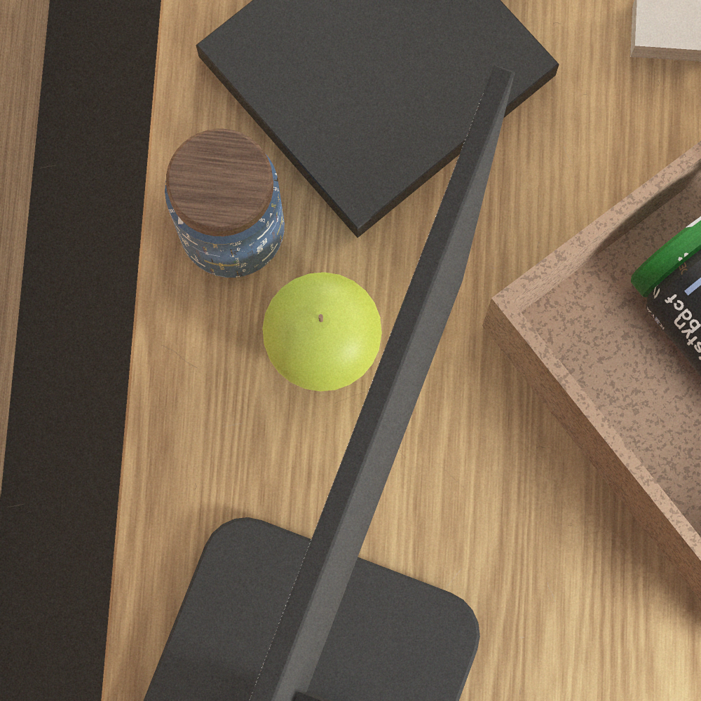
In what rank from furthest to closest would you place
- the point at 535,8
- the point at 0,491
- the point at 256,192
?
the point at 0,491 > the point at 535,8 > the point at 256,192

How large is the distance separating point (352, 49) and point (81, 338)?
71.3 cm

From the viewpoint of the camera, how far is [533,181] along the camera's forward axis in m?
1.082

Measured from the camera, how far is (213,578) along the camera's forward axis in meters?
1.026

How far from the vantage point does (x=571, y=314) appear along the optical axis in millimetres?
1063

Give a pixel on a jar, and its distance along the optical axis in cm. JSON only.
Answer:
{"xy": [225, 202], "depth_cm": 97.1}

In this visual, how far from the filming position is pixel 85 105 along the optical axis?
1.763 meters

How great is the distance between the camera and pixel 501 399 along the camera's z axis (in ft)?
3.465

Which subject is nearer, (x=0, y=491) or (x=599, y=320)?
(x=599, y=320)

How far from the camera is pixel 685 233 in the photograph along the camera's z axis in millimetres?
997

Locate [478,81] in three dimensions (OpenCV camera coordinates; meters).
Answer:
(0.078, -0.164, 1.072)

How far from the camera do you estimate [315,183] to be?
1.066 metres

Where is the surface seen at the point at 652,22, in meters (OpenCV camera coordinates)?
(0.186, -0.201, 1.082)

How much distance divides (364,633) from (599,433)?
181 millimetres

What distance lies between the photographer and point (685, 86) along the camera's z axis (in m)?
1.094

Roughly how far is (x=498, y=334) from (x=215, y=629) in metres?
0.239

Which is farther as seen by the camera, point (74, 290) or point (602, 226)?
point (74, 290)

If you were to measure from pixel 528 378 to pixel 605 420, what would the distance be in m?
0.081
